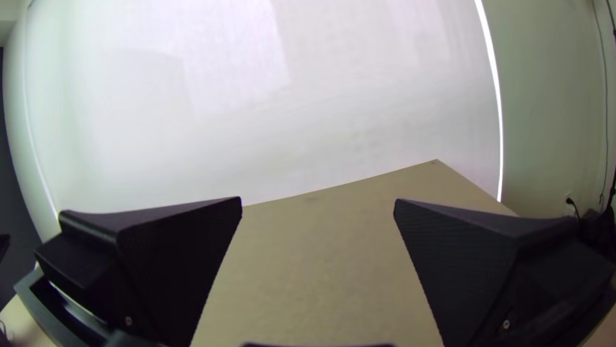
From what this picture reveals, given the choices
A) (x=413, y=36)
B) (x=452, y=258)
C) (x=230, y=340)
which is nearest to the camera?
(x=452, y=258)

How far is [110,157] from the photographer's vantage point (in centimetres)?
60.4

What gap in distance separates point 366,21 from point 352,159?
1.086 feet

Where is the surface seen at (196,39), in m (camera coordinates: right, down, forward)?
(-0.283, -0.320, 0.499)

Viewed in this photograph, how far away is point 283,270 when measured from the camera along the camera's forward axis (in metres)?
0.34

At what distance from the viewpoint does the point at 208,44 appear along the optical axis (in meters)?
0.50

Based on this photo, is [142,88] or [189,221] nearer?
[189,221]

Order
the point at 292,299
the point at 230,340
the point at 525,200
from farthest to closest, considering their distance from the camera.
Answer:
the point at 525,200
the point at 292,299
the point at 230,340

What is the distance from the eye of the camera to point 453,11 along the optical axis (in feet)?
1.49

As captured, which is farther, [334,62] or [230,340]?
[334,62]

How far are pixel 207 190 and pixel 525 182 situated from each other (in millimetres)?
1013

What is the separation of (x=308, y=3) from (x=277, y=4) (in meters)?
0.07

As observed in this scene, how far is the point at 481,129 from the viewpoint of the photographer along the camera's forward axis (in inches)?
21.99

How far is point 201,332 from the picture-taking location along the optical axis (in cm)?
23.9

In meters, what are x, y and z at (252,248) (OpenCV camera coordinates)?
(-0.096, 0.133, 0.409)

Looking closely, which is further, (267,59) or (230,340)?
(267,59)

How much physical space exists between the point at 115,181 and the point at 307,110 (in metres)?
0.66

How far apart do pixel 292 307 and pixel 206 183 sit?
0.44 m

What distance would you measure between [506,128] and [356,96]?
488 millimetres

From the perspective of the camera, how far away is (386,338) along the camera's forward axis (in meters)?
0.19

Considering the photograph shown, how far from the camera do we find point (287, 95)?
541 mm

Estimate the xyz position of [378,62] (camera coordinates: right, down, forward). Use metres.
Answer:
(0.163, -0.253, 0.513)

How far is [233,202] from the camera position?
10.4 centimetres
